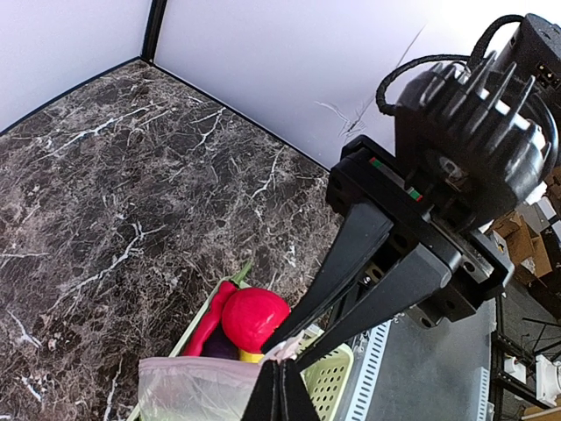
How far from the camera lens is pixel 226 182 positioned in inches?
22.18

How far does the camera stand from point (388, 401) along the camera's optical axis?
0.42 metres

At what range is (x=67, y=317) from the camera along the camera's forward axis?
32.0cm

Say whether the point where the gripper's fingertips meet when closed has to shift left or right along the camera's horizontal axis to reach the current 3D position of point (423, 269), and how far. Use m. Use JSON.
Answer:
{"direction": "right", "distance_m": 0.057}

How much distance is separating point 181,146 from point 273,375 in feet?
1.82

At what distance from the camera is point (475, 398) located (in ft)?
1.59

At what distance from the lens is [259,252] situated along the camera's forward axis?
0.51m

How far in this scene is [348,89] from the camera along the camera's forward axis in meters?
0.63

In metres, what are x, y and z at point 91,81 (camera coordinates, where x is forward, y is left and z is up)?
(0.575, 0.428, 0.308)

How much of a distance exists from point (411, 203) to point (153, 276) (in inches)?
15.10

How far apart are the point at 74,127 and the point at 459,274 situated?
63.5cm

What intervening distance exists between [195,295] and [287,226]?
22.1 centimetres

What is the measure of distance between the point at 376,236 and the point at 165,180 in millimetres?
462

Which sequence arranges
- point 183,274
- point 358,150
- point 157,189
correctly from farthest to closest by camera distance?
point 157,189
point 183,274
point 358,150

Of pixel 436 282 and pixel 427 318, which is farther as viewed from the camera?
pixel 427 318

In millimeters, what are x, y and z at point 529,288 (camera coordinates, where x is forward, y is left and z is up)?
(2396, -2839, -854)

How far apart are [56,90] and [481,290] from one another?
2.539ft

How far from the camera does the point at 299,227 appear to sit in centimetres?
57.1

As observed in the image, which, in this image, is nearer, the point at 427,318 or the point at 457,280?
the point at 457,280

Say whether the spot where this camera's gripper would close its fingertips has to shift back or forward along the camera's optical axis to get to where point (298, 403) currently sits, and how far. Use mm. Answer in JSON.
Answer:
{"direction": "back", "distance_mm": 27}

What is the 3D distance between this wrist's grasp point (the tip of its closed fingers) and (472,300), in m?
0.09

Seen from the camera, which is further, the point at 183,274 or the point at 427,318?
the point at 183,274

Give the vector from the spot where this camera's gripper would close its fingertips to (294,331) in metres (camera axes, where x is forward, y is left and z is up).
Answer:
(0.025, -0.006, 0.005)

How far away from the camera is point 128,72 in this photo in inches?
25.28

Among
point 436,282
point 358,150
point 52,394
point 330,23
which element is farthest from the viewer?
point 330,23

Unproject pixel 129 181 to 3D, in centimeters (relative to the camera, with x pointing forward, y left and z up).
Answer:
(47.9, 24.9, 5.1)

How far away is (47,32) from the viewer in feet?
1.31
